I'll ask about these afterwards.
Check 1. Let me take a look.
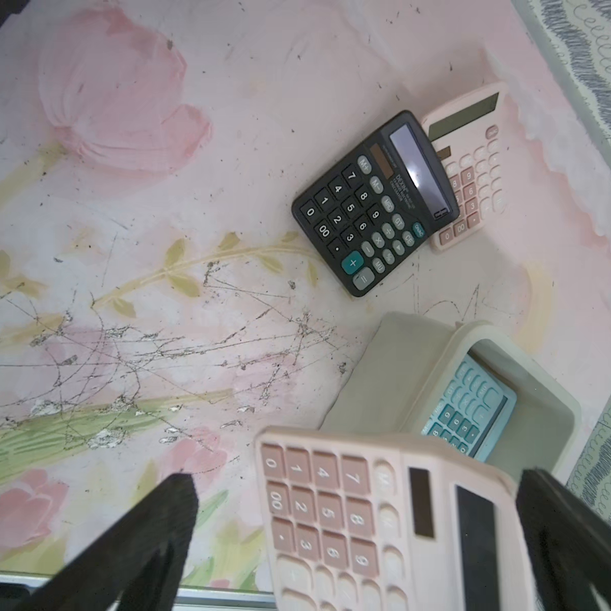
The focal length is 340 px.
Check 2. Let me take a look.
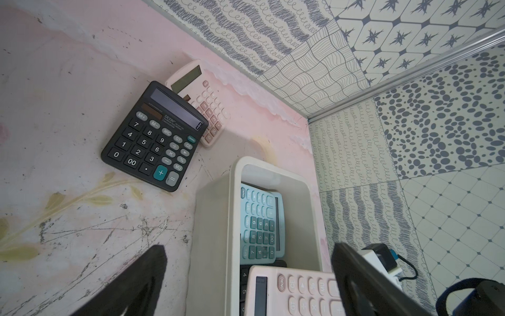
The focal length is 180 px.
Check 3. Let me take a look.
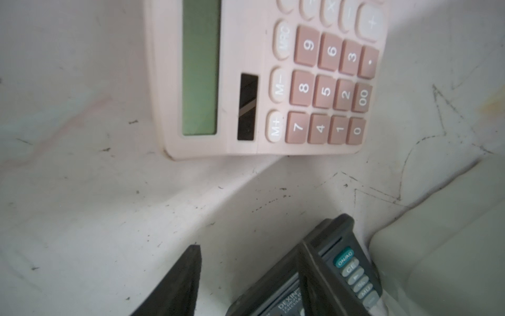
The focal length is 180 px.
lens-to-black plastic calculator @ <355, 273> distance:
13.5 cm
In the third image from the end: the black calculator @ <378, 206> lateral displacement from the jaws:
Right by 2.1 cm
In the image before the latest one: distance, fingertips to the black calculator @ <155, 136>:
26.6 cm
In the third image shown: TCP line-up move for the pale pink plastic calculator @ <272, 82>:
Right by 1.3 cm / up by 7.7 cm
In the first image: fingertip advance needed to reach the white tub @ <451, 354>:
15.5 cm
